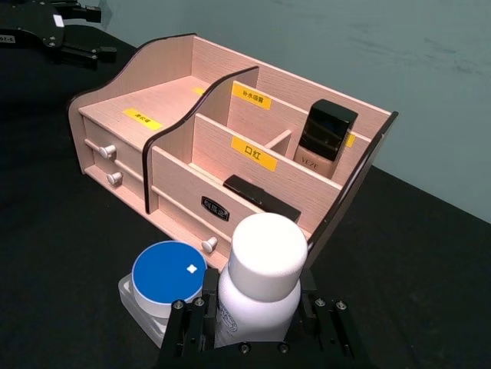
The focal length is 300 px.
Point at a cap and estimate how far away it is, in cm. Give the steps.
Position in the image: (268, 254)
Endpoints: (256, 299), (277, 214)
Size in the image = √((277 − 256)² + (299 − 214)²) = 88 px
Real size ≈ 3.8 cm
Distance from the camera = focal length × real size ÷ size in the image = 300 × 3.8 ÷ 88 = 13.0 cm
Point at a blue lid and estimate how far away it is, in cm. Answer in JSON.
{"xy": [167, 273], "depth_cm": 21.7}
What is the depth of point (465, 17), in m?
0.352
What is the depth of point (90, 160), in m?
0.354
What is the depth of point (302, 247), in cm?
12.9
